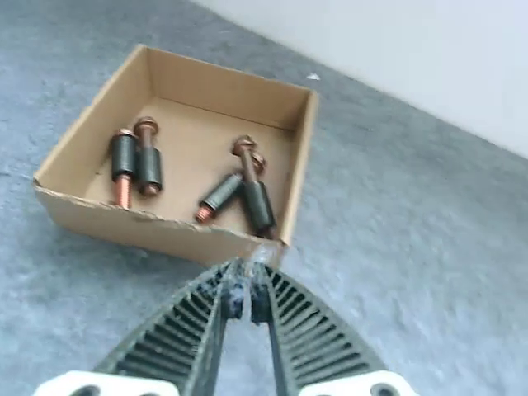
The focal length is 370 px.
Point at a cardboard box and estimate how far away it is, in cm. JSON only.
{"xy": [202, 103], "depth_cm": 33.5}
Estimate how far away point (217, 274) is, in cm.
11.5
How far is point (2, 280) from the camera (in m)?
0.225
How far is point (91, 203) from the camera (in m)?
0.213
